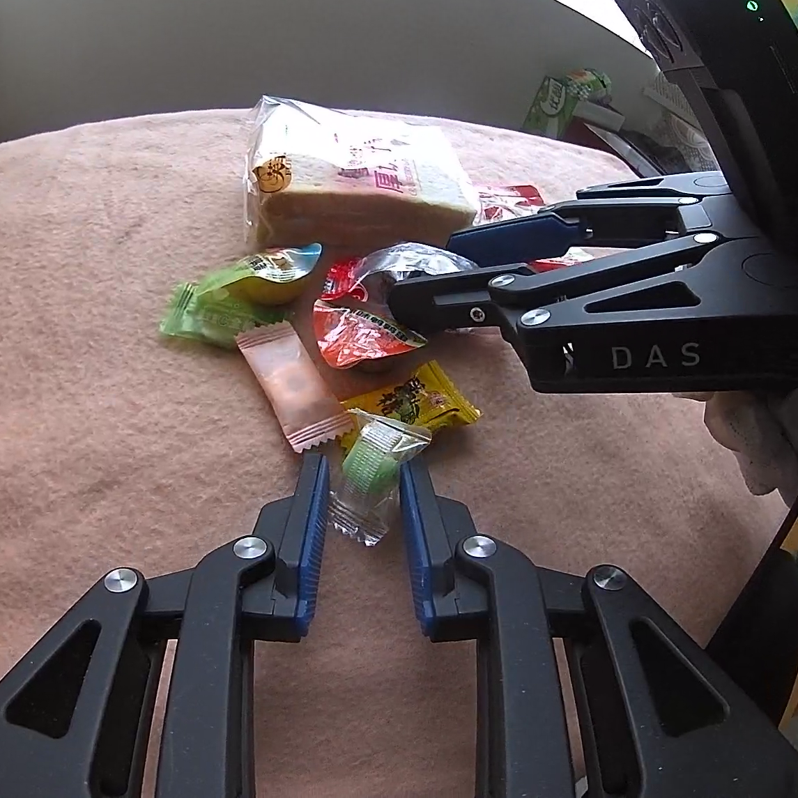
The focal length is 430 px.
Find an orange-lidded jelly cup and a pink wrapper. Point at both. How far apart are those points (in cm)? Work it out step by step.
Orange-lidded jelly cup: pixel (366, 332), depth ≈ 14.5 cm
Pink wrapper: pixel (296, 391), depth ≈ 13.9 cm
Gap in the image plane ≈ 3.0 cm
Depth gap = 14.5 − 13.9 = 0.6 cm
Distance = √(gap in the image plane² + depth gap²) = √(3.0² + 0.6²) = 3.1 cm
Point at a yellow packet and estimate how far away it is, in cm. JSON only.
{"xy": [421, 405], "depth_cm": 14.0}
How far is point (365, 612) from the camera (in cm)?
10.5
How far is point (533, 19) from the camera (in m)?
0.634
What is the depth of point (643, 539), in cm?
13.5
